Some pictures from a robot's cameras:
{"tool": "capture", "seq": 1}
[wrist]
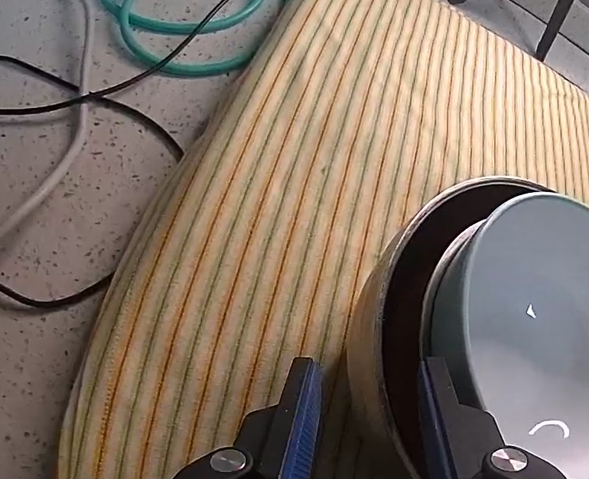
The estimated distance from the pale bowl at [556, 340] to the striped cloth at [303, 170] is 15 centimetres.
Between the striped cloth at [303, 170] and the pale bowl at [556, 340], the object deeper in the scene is the striped cloth.
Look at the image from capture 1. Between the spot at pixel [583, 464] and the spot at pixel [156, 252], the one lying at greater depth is the spot at pixel [156, 252].
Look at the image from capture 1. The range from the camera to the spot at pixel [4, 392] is 18 centimetres.
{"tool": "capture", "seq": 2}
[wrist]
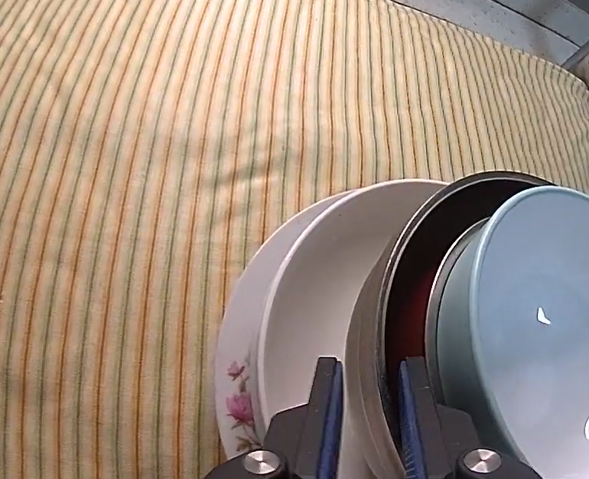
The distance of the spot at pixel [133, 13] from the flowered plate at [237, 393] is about 24 centimetres.
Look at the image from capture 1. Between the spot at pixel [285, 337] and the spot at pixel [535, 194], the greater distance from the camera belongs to the spot at pixel [285, 337].
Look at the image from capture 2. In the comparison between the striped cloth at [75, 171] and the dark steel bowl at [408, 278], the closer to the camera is the dark steel bowl.
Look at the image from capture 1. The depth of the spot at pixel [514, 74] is 32 centimetres.
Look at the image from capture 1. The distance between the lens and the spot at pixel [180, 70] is 27 centimetres.
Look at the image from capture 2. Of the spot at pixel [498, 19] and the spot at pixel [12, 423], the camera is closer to the spot at pixel [12, 423].
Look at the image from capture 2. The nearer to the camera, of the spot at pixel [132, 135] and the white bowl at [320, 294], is the white bowl at [320, 294].
